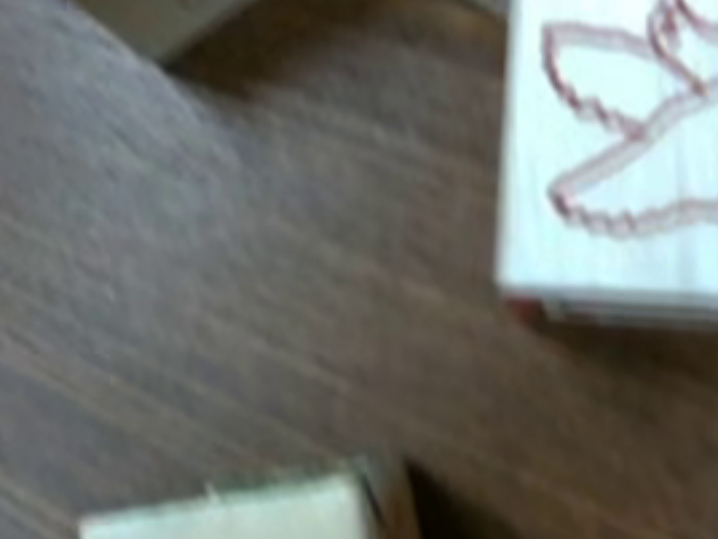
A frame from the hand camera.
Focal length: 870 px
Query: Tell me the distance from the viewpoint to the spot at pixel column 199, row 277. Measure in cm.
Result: Roughly 11.5 cm.
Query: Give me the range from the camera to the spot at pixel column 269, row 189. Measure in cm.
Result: Estimated at 11.5 cm.
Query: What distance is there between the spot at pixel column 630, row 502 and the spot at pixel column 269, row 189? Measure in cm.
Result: Around 5.8 cm.
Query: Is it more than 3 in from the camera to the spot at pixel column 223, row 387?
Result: yep
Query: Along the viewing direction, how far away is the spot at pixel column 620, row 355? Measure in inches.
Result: Close to 4.1 in.
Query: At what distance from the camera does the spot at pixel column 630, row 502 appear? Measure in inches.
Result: It's about 4.0 in away.
